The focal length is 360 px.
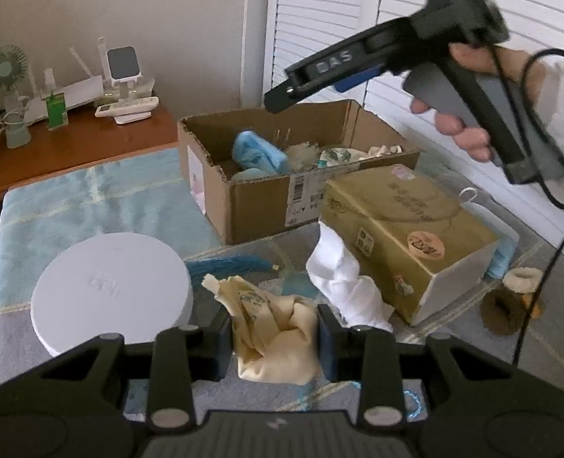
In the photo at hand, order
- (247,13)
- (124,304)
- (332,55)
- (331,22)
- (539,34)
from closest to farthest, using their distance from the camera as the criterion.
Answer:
(124,304) → (332,55) → (539,34) → (331,22) → (247,13)

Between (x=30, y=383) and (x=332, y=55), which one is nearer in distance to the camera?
(x=30, y=383)

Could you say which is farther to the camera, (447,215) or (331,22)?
(331,22)

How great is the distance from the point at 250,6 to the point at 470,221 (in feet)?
2.894

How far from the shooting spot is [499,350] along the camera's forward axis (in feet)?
0.803

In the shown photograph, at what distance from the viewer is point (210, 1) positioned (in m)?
0.820

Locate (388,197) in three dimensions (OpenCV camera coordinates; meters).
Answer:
(0.088, -0.026, 0.292)

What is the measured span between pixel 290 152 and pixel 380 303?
25.5 cm

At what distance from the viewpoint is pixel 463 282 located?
0.876 ft

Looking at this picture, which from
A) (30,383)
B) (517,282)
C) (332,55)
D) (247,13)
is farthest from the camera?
(247,13)

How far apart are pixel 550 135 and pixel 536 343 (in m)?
0.180

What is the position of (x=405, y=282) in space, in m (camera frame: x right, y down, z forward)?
(0.090, 0.039, 0.252)

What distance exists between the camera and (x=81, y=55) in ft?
2.404

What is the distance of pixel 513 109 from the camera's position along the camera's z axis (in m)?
0.179

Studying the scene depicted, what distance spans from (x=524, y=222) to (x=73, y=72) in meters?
0.996

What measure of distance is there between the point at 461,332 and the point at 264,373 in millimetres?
199

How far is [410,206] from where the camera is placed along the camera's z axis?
0.282 m

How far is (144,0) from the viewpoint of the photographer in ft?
2.412

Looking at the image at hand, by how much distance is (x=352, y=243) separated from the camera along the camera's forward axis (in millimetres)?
301

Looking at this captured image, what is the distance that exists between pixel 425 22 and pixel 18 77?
717 millimetres

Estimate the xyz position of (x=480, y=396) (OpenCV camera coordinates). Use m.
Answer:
(0.041, 0.035, 0.061)

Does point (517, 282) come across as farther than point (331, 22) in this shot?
No

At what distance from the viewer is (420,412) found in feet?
0.672
